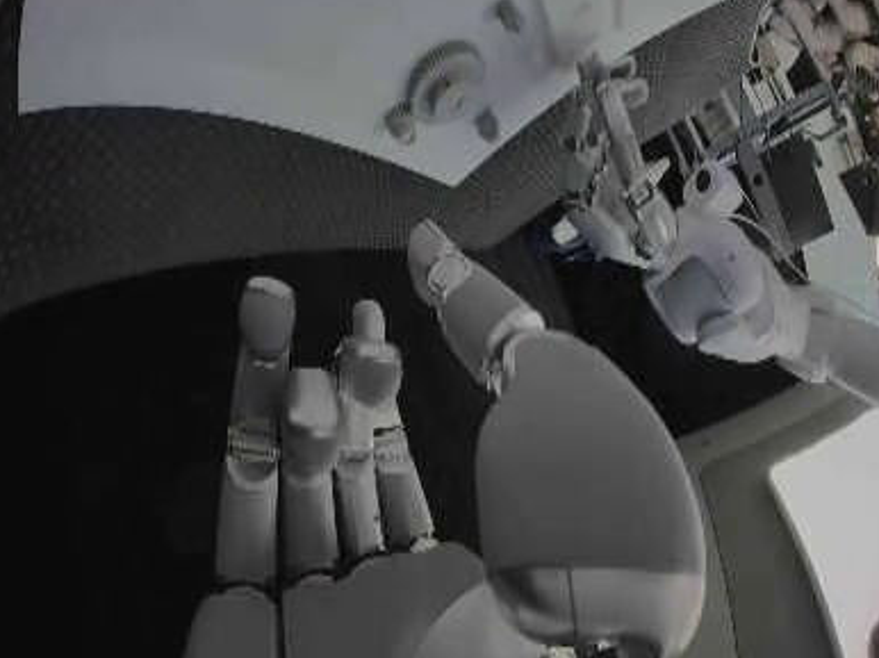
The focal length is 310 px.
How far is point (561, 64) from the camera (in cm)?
21.1
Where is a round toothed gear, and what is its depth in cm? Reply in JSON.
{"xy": [447, 85], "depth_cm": 17.2}
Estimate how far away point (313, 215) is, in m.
0.262
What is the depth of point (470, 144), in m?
0.286
